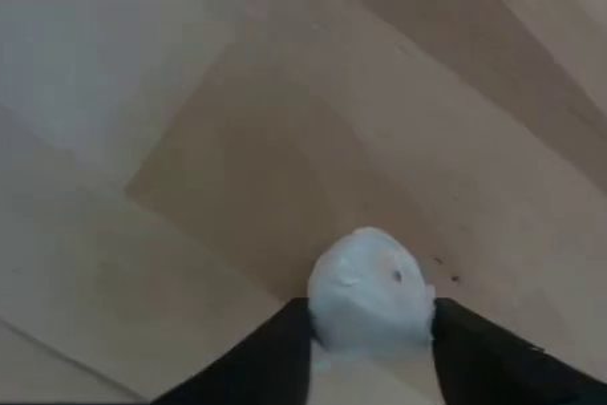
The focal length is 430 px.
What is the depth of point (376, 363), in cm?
12.7
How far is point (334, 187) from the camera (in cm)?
11.1
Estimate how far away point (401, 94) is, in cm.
10.7
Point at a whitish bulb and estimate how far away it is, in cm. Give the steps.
Pixel: (372, 292)
Edge pixels: (365, 227), (375, 358)
Apparent size = √((375 - 365)² + (358 - 227)²) = 131 px
True size ≈ 3.3 cm
Depth = focal length × true size / apparent size = 430 × 3.3 / 131 = 10.8 cm
